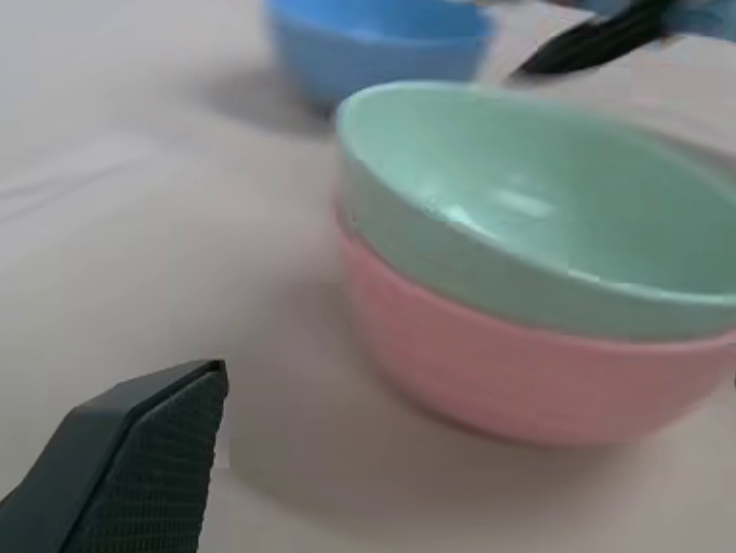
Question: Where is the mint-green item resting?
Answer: It is resting inside the pink bowl.

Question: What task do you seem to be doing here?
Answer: Stacking bowls

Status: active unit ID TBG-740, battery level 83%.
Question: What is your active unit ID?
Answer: The active unit ID is TBG-740.

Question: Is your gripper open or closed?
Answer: Open

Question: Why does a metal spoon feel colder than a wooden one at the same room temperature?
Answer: Metal conducts heat away from your hand faster than wood does.

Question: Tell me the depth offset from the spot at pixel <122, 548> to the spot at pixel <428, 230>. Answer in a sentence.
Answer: Measured from the camera, the spot at pixel <428, 230> sits behind the spot at pixel <122, 548> by 5 in.

